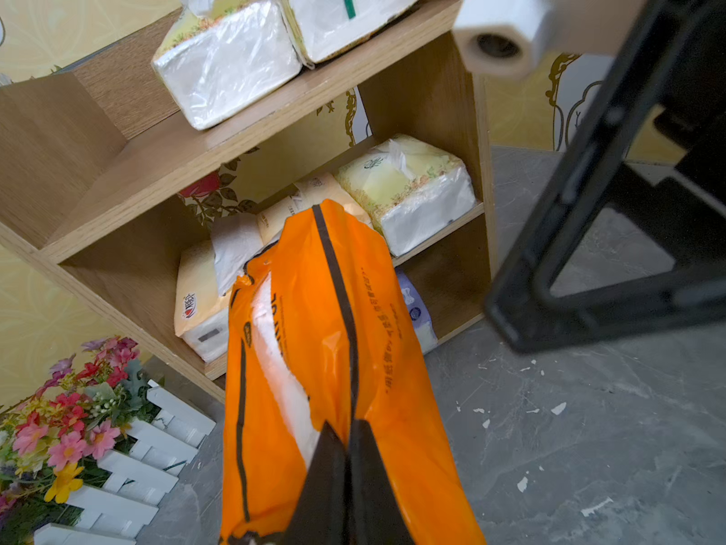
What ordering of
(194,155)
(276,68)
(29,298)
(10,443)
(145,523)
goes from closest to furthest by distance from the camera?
1. (194,155)
2. (276,68)
3. (10,443)
4. (145,523)
5. (29,298)

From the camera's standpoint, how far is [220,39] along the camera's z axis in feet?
0.62

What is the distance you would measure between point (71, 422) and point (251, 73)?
0.36 metres

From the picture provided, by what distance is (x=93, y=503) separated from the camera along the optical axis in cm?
32.0

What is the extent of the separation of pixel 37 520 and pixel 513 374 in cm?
51.2

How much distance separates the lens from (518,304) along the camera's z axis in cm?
7.7

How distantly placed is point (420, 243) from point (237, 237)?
180mm

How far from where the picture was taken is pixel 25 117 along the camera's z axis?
0.676ft

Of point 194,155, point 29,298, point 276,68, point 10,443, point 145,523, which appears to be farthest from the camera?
point 29,298

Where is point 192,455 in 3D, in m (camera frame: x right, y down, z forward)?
(-0.239, 0.239, 0.413)

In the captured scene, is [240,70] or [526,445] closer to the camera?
[240,70]

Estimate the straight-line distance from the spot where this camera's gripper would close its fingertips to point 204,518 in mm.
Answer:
395

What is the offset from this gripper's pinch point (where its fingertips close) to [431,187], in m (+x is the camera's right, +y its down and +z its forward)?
(0.064, -0.116, 0.165)

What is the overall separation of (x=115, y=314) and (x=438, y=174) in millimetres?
269

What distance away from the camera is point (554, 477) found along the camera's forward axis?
0.29 m

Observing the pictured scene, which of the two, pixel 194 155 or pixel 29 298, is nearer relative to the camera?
pixel 194 155

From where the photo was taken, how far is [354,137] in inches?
30.44

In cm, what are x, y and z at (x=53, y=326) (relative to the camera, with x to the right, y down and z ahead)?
(-54.4, 8.9, 49.6)

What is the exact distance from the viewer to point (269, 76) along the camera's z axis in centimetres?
21.4

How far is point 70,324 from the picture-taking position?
509mm

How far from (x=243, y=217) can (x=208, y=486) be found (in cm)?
32.7

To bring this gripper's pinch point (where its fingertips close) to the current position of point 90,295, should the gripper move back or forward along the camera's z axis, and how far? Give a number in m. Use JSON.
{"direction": "forward", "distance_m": 0.096}

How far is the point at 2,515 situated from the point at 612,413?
563mm

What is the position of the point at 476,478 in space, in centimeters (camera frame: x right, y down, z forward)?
(10.7, 18.6, 30.8)

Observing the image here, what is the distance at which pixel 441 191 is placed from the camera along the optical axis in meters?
0.26

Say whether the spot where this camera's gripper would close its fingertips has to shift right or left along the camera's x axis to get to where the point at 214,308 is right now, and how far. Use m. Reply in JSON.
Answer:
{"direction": "left", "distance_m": 0.121}

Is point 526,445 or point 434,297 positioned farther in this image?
point 434,297
